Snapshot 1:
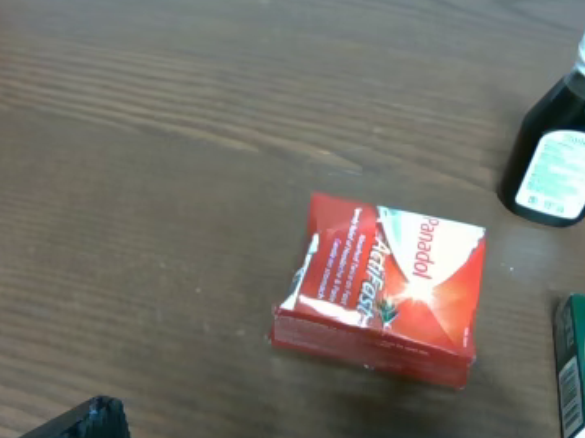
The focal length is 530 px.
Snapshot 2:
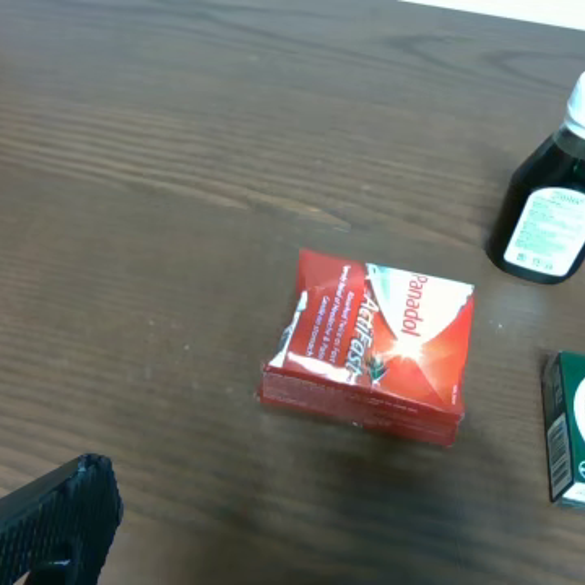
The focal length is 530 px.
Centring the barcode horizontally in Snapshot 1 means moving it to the left.
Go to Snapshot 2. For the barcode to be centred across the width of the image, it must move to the left.
